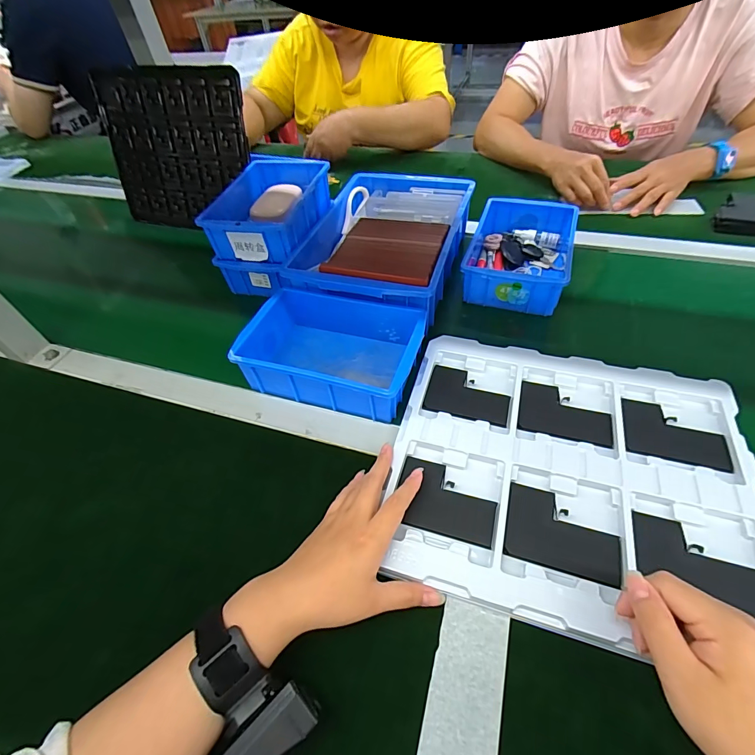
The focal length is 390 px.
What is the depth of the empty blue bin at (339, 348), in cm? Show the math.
Edge pixels: (243, 328), (412, 368)
True size ≈ 21.1 cm
Size in pixels = √((412 - 243)² + (368 - 328)²) = 174 px
Depth = focal length × true size / size in pixels = 390 × 21.1 / 174 = 47.3 cm
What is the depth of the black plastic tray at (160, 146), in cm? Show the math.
Edge pixels: (170, 65), (170, 226)
True size ≈ 29.6 cm
Size in pixels = 226 - 65 = 161 px
Depth = focal length × true size / size in pixels = 390 × 29.6 / 161 = 71.7 cm
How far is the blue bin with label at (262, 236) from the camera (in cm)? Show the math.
Edge pixels: (316, 160), (221, 259)
True size ≈ 21.5 cm
Size in pixels = √((316 - 221)² + (259 - 160)²) = 137 px
Depth = focal length × true size / size in pixels = 390 × 21.5 / 137 = 61.2 cm
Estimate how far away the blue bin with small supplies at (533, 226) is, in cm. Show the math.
Edge pixels: (519, 198), (519, 312)
True size ≈ 16.6 cm
Size in pixels = 312 - 198 = 114 px
Depth = focal length × true size / size in pixels = 390 × 16.6 / 114 = 56.8 cm
